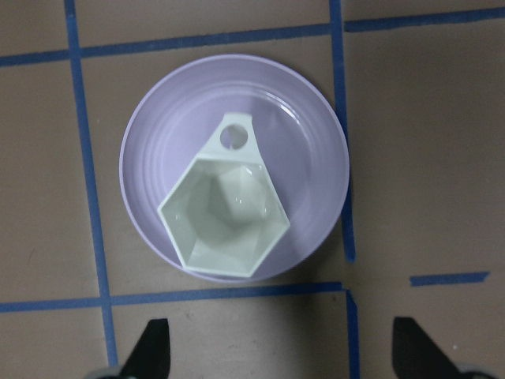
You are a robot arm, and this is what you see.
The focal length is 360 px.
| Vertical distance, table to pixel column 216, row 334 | 0 centimetres |
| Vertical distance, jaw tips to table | 20 centimetres |
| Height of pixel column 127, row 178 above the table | 2 centimetres |
